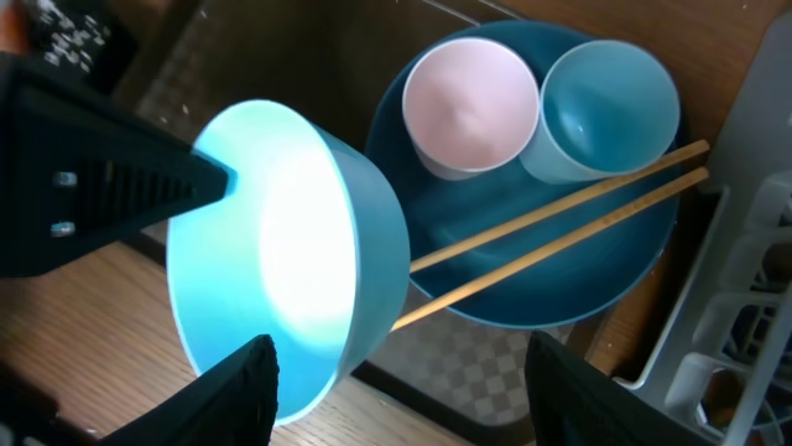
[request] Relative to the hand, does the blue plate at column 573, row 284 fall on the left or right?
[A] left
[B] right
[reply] B
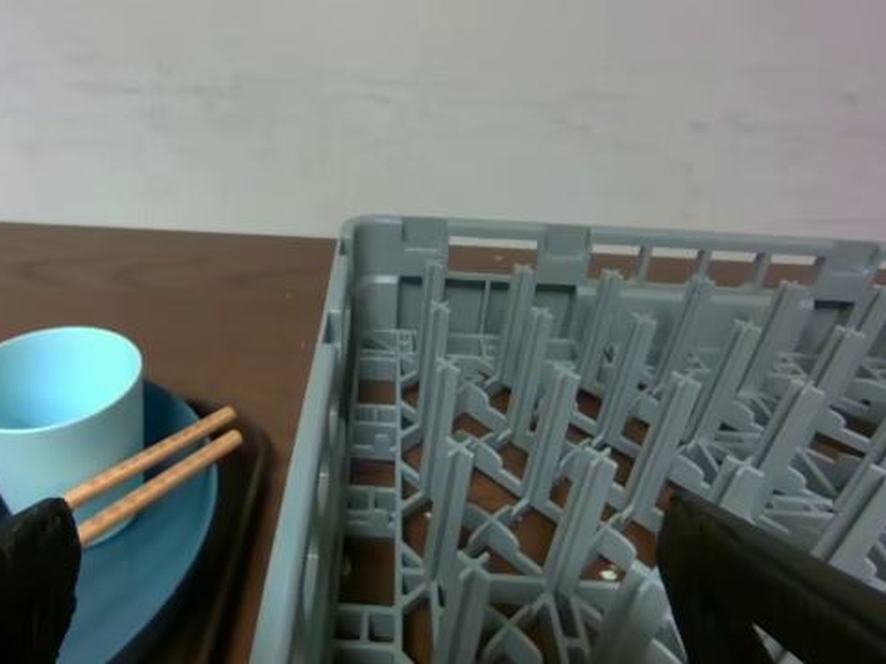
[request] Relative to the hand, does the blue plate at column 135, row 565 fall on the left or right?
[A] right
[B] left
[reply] B
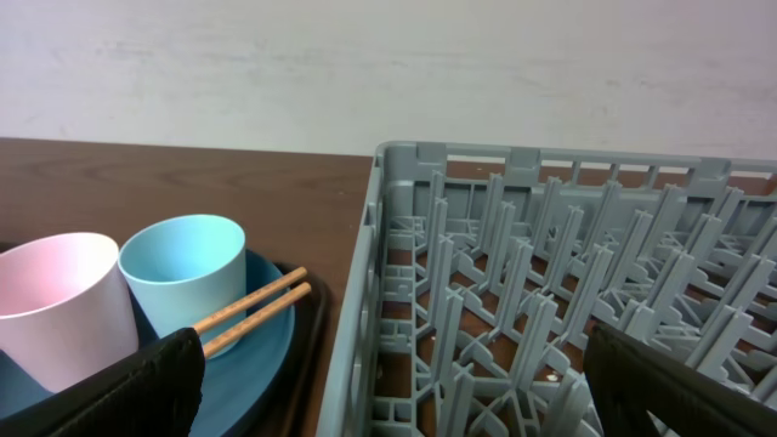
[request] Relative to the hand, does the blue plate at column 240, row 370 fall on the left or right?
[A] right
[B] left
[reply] B
